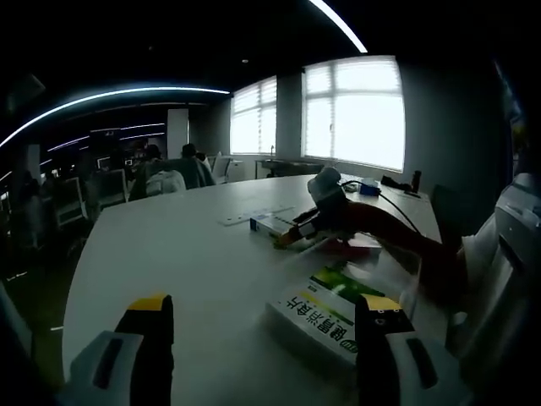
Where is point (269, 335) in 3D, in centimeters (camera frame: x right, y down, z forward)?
(0.2, 15.0, 18.9)

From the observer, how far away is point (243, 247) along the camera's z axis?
0.400 metres

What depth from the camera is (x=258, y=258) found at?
14.14 inches

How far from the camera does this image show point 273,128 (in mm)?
3498

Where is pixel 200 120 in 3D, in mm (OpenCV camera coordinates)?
(-2469, -3525, 5638)

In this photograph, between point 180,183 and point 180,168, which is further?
point 180,168

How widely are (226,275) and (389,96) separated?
285.7cm

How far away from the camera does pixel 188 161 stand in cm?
124.6

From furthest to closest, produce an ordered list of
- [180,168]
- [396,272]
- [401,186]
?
[401,186], [180,168], [396,272]

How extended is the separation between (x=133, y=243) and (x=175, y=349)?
34.6 cm

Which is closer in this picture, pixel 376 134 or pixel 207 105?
pixel 376 134

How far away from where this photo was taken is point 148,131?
4660 mm

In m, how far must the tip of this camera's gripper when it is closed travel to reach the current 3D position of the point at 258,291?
0.160

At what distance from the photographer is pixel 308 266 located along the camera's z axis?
1.090 ft

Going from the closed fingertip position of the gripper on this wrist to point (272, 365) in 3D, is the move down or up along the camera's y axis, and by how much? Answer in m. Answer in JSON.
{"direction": "down", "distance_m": 0.115}

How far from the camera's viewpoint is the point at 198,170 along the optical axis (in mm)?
1279

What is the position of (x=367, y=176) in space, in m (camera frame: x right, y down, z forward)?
(1.447, -0.573, 2.269)

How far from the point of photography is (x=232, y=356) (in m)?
0.156

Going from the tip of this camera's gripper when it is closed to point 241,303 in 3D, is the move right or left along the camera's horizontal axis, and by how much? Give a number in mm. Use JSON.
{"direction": "left", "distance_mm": 36}

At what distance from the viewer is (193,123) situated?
576.8cm

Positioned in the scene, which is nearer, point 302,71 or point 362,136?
point 362,136

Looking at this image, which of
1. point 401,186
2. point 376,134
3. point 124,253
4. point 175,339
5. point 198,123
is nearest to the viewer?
point 175,339

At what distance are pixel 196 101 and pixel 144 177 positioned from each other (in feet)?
17.338

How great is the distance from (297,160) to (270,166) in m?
0.507

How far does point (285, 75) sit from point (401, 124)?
8.008 ft

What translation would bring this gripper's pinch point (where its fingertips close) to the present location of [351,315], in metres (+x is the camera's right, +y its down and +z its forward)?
(0.088, 0.051, 0.023)

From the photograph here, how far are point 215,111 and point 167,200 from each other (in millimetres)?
5601
